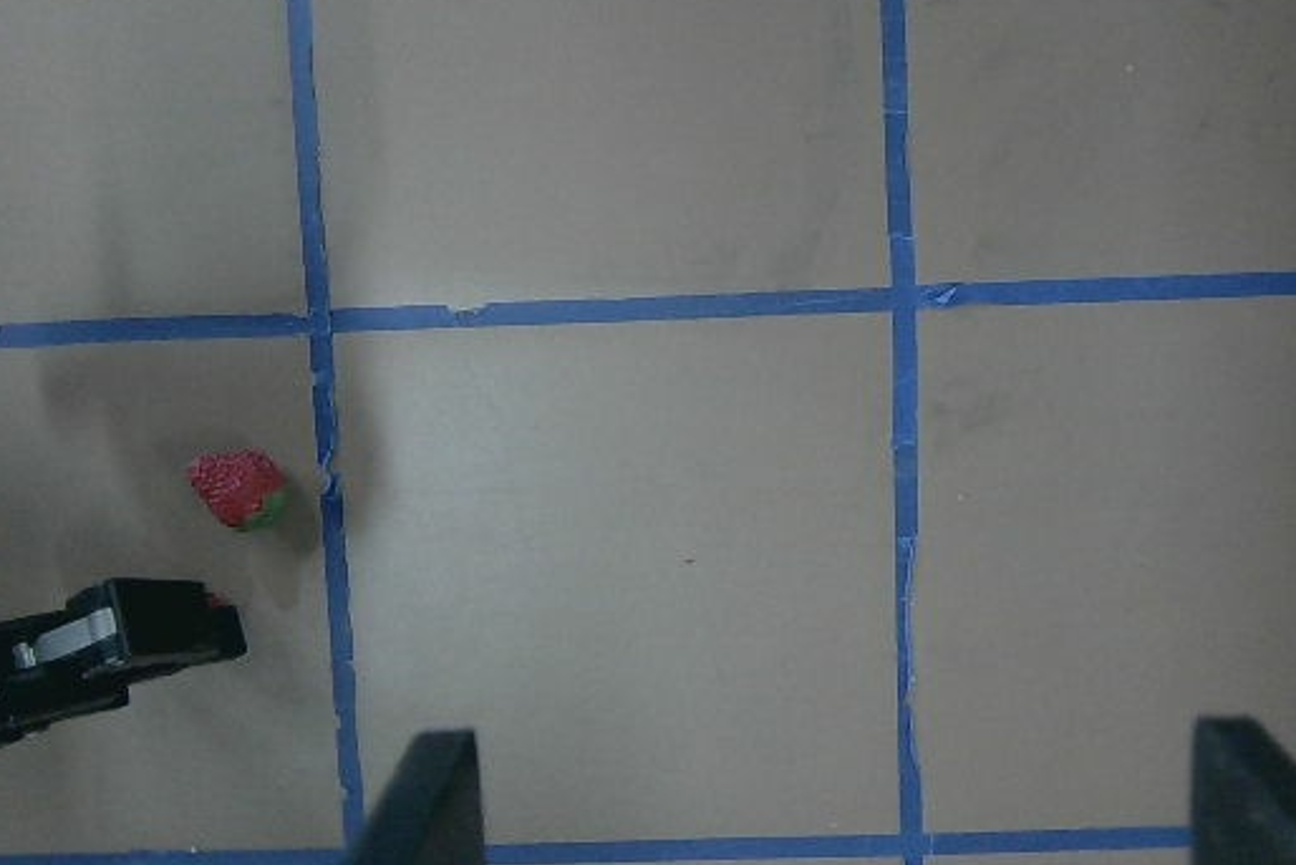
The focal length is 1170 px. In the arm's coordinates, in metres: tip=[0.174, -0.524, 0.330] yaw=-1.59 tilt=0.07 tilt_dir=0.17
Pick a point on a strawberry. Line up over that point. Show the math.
Strawberry: at (240, 487)
Where the gripper would land: (788, 440)
Gap right in the picture: about -0.220 m
Gap up in the picture: about -0.011 m
Picture right, in the arm's axes = (cos(yaw), sin(yaw)) = (cos(-1.59), sin(-1.59)) = (-0.019, -1.000)
Picture up, in the arm's axes = (-sin(yaw), cos(yaw)) = (1.000, -0.019)
Move = gap right * picture right + gap up * picture up = -0.220 * (-0.019, -1.000) + (-0.011) * (1.000, -0.019) = (-0.007, 0.220) m
Target = tip + move = (0.174, -0.524) + (-0.007, 0.220) = (0.167, -0.304) m
Length of the move = sqrt((-0.007)^2 + 0.220^2) = 0.220 m
Already lined up (within 0.02 m)? 0.220 >= 0.02, so no
